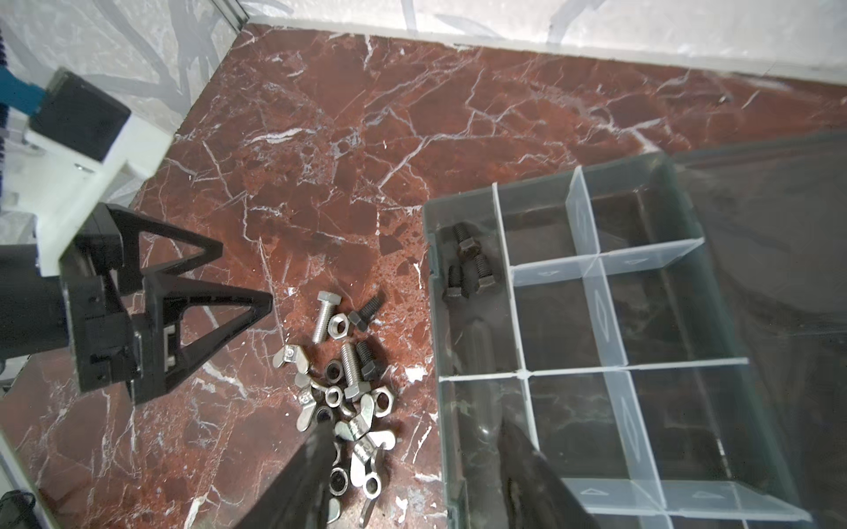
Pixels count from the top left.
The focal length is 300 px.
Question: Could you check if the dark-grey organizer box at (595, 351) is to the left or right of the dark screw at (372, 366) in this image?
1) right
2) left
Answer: 1

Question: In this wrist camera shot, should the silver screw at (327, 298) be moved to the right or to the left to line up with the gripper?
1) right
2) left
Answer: 1

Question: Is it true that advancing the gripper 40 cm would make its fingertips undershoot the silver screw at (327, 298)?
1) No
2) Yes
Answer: 1

